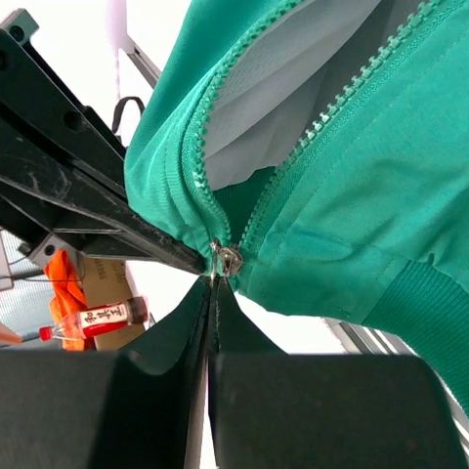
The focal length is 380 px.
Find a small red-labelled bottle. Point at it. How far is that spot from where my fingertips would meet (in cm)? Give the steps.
Where the fingertips would meet: pixel (213, 283), depth ~ 14.9 cm
Small red-labelled bottle: pixel (103, 319), depth ~ 84.2 cm
Forward = object depth - fingertip depth = 84.2 - 14.9 = 69.3 cm
Right of the fingertips ~ -27.4 cm
Down from the fingertips ~ 15.9 cm
Straight-line distance = sqrt(forward**2 + right**2 + down**2) = sqrt(69.3**2 + (-27.4)**2 + 15.9**2) = 76.2 cm
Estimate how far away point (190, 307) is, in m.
0.106
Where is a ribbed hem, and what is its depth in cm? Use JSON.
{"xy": [423, 308], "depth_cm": 16.2}
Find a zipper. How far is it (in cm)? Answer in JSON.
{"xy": [226, 227], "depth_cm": 15.2}
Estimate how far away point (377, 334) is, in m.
0.245
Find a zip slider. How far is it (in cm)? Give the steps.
Location: (226, 256)
Edges: (212, 259), (243, 258)
Size in the image = sqrt((243 - 212)**2 + (259 - 258)**2) = 31 px
True size ~ 1.2 cm
Distance = focal length * true size / size in the image = 380 * 1.2 / 31 = 14.7 cm
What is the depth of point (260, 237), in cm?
15.5
